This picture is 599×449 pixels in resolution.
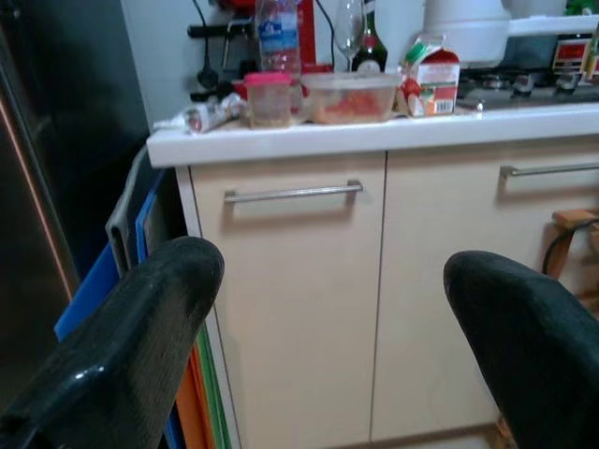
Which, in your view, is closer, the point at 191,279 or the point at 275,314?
the point at 191,279

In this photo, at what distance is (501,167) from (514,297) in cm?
59.0

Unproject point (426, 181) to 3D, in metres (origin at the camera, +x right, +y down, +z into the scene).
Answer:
(0.192, -0.070, 0.585)

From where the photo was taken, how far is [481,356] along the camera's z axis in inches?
3.52

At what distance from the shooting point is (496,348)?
82mm

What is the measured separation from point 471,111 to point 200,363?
1.952 ft

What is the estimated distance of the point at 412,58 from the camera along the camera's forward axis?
549 millimetres

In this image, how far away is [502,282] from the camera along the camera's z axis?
0.259ft

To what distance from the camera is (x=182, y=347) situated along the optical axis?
8.3 cm

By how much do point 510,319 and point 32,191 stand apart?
571mm

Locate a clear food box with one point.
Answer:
(350, 96)

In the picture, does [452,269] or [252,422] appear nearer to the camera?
[452,269]

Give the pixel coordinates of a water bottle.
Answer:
(278, 36)

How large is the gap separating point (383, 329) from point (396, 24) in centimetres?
72.2

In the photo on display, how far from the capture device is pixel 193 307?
3.42 inches

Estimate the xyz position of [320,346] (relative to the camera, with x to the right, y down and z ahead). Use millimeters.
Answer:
(35, 221, 706)

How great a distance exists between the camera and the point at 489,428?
0.90m

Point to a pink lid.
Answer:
(269, 79)

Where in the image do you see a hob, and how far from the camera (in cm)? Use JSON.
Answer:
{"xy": [524, 83], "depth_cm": 60.5}

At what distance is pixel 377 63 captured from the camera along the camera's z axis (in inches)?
35.38

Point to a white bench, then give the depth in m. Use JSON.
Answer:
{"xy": [374, 134], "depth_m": 0.530}

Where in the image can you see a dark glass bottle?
(371,46)
